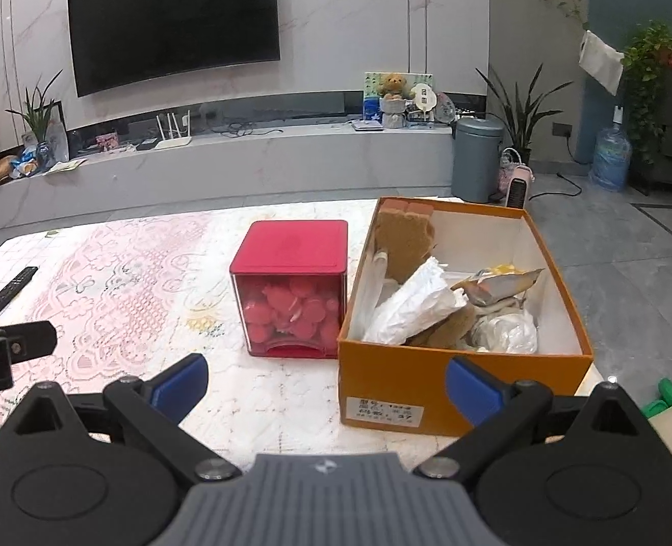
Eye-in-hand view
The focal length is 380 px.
(1) Distance of pixel (441,206) relative to pixel (448,62)? Answer in cm. Leave out the unit.
Solution: 176.3
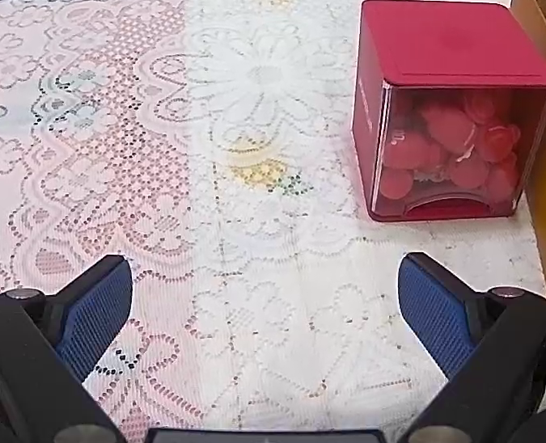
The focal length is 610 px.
(2) Distance of pixel (65,62) relative to pixel (125,237)? Answer in cm. Leave out the unit.
Solution: 25.7
